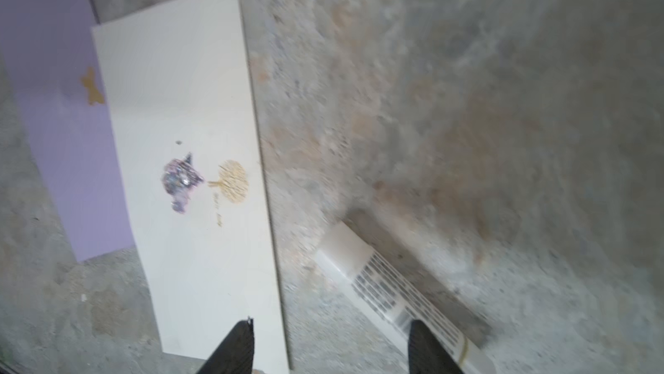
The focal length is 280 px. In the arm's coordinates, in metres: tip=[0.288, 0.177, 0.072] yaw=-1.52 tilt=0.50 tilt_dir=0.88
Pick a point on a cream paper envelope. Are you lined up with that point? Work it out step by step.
Cream paper envelope: pixel (197, 245)
Going straight down, the gripper lands at: (353, 279)
Offset right in the image ≈ -0.112 m
Offset up in the image ≈ -0.006 m, after correcting for the viewing angle (in raw pixels, the point is above the landing spot)
Image right, in the arm's axes = (cos(yaw), sin(yaw)) = (cos(-1.52), sin(-1.52)) = (0.051, -0.999)
Image up, in the arm's axes = (-sin(yaw), cos(yaw)) = (0.999, 0.051)
Move = offset right × image right + offset up × image up = -0.112 × (0.051, -0.999) + (-0.006) × (0.999, 0.051) = (-0.012, 0.112) m
Goal = tip + move = (0.288, 0.177) + (-0.012, 0.112) = (0.276, 0.289) m
Length of the move = √((-0.012)² + 0.112²) = 0.113 m
Lined up (within 0.02 m)? 0.113 ≥ 0.02, so no
